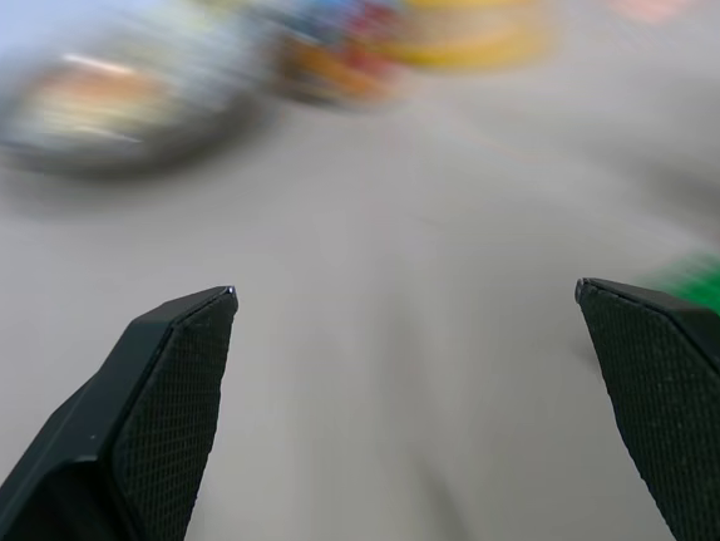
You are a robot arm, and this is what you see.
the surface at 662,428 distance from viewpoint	7.3 centimeters.
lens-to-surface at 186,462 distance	7.4 centimeters.
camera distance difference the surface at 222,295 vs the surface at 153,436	3.2 centimeters.
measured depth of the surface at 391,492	15.7 centimeters.
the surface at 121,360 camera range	6.8 centimeters.
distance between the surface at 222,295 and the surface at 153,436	3.6 centimeters.
